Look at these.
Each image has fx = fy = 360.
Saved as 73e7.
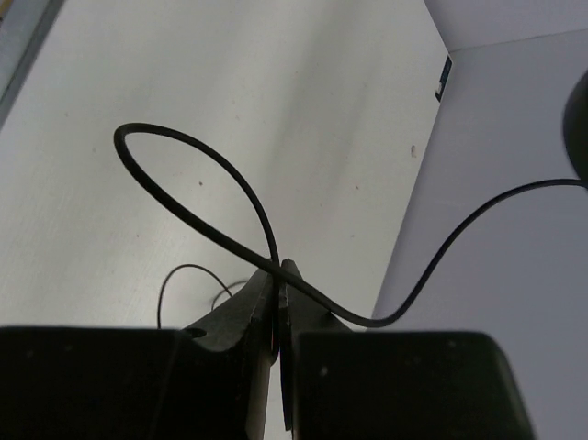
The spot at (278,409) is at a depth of 6.7 centimetres.
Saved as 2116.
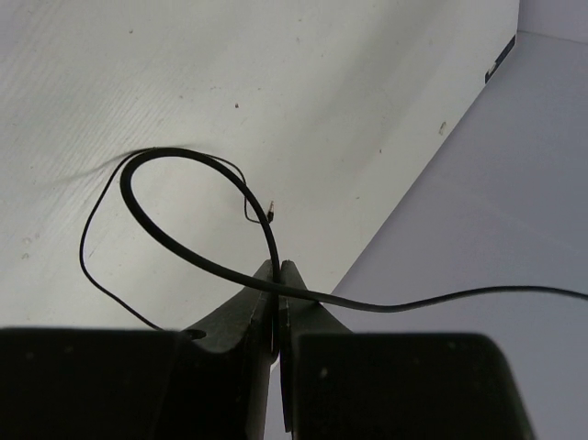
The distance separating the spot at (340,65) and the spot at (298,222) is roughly 23.4 centimetres.
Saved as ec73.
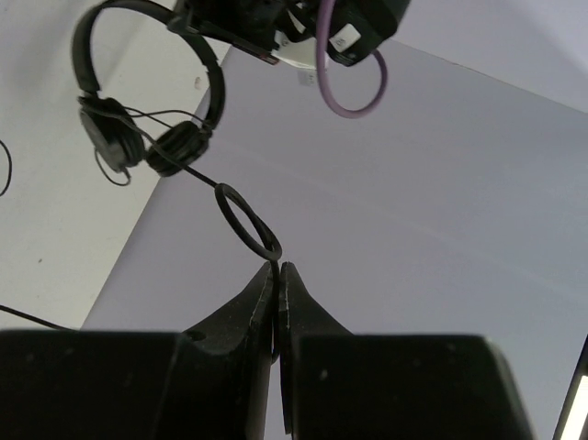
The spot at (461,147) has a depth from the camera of 80.8 centimetres.
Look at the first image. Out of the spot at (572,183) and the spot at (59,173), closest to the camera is the spot at (59,173).
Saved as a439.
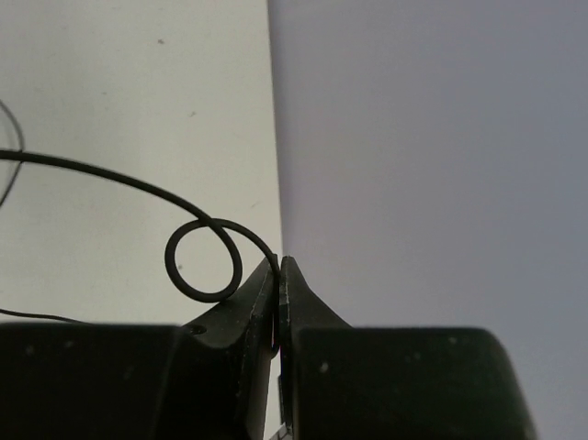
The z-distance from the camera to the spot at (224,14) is 50.9 centimetres.
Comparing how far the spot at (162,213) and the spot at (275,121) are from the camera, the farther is the spot at (275,121).
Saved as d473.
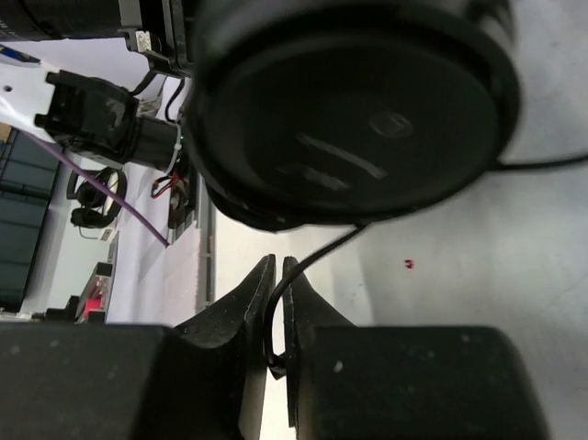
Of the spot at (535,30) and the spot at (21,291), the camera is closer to the spot at (535,30).
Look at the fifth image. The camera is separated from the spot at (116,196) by 43.8 centimetres.
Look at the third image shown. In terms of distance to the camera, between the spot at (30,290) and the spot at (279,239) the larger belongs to the spot at (279,239).
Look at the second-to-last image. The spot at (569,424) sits 44.6 centimetres from the camera.
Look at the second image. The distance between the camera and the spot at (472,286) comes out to 69.2 centimetres.
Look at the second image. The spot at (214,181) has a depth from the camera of 40.2 centimetres.
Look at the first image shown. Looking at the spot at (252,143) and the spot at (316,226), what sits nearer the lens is the spot at (252,143).
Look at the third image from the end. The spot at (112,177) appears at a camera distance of 65.2 centimetres.
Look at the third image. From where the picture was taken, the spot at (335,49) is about 28.6 centimetres away.
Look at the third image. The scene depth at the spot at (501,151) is 80.1 centimetres.
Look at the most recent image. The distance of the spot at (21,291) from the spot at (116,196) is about 228.0 centimetres.
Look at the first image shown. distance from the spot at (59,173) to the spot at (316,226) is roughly 37.7 centimetres
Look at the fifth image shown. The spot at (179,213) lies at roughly 43.9 centimetres from the camera.
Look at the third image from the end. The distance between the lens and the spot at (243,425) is 6.3 centimetres.
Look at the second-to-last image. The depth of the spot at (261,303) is 9.5 centimetres.
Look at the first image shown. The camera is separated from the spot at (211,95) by 42.4 centimetres.
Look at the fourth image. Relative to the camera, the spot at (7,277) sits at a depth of 33.2 centimetres.
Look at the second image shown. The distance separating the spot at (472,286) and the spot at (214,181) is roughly 54.8 centimetres.
